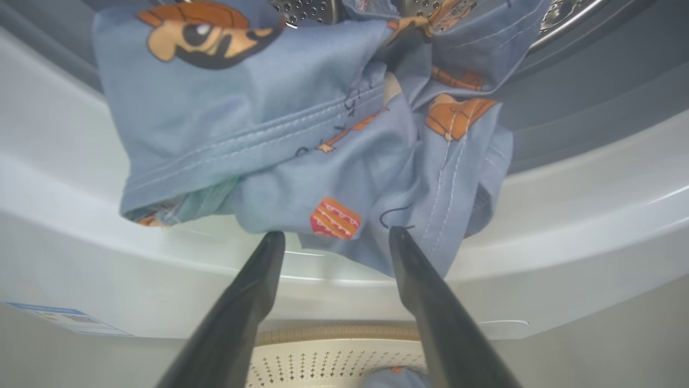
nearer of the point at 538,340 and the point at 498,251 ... The point at 498,251
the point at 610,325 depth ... 388mm
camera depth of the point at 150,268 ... 146mm
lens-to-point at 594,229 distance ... 137mm
